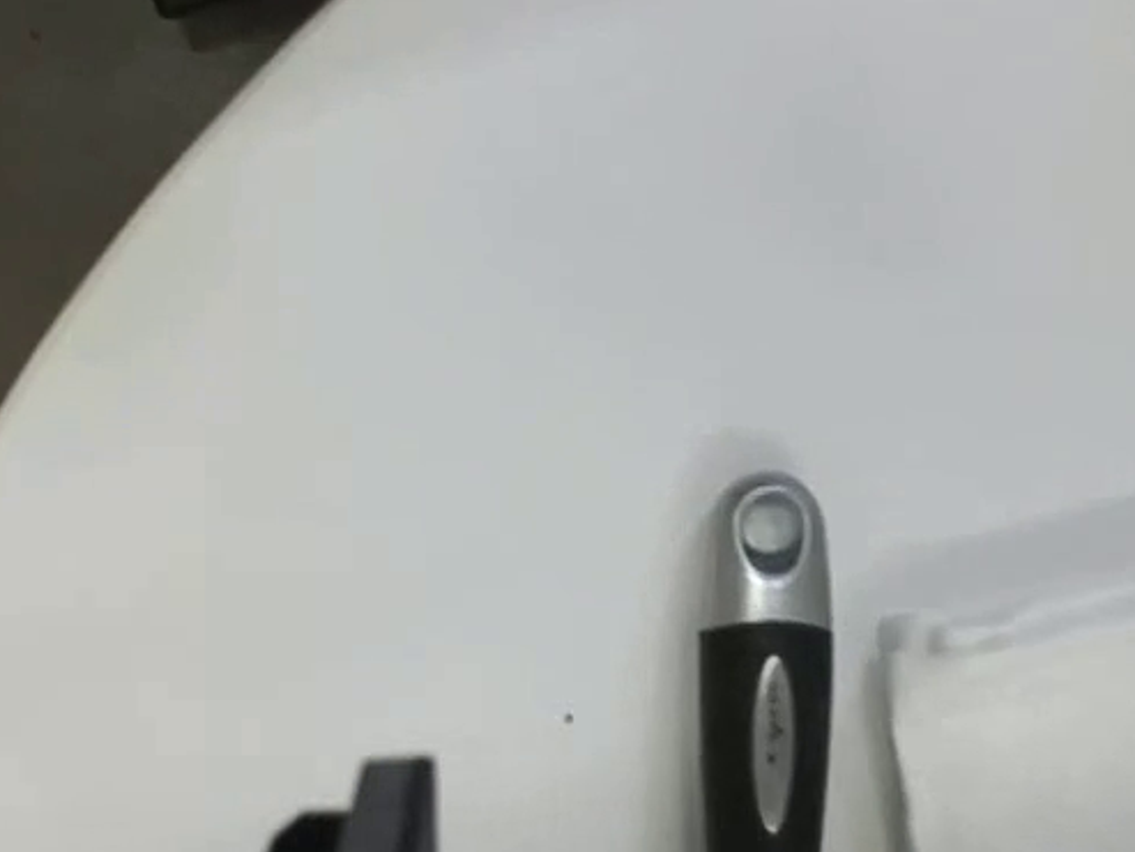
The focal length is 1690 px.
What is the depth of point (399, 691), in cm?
39.4
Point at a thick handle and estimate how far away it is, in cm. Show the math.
Location: (763, 664)
Opposite edges: (707, 842), (820, 842)
Apparent size = 820 - 707 = 113 px
Actual size ≈ 2.5 cm
Depth = focal length * actual size / apparent size = 1690 * 2.5 / 113 = 37.4 cm
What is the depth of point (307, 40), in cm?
37.1
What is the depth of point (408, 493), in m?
0.387
